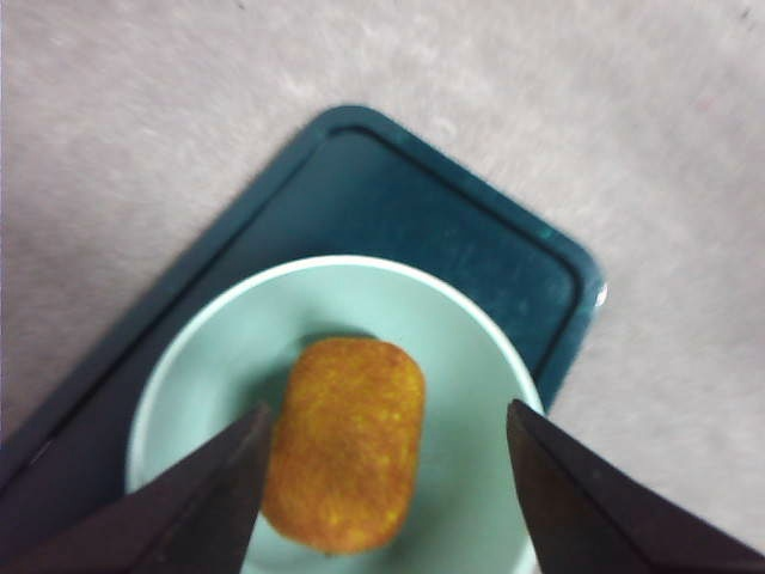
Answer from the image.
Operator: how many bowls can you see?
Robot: There is one bowl in view.
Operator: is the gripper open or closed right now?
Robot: The gripper is open.
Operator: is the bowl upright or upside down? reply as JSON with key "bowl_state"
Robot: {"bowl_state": "upright"}
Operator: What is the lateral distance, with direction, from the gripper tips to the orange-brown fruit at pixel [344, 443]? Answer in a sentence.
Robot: It comes to 0.6 inches left.
